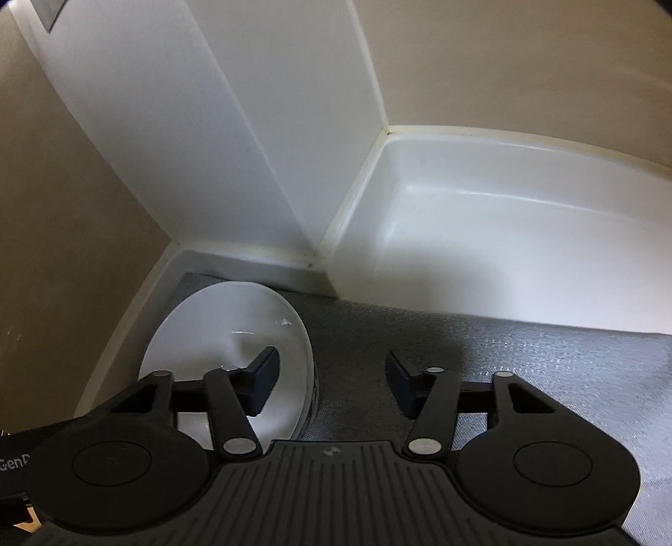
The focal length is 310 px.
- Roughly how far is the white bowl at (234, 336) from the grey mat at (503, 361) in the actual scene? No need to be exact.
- roughly 6 inches
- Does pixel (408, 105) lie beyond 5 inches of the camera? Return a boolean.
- true
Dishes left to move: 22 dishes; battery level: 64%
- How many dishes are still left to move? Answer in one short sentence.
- There are 22 dishes left to move.
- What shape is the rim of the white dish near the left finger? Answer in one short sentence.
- Its rim is round.
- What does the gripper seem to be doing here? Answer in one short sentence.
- It seems to be reaching for or setting down a white dish.
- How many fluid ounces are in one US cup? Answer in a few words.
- 8 fluid ounces
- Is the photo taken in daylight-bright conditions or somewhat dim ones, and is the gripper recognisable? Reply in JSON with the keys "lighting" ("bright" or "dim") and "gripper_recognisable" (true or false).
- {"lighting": "dim", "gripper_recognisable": true}
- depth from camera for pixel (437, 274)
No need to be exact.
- roughly 8 inches
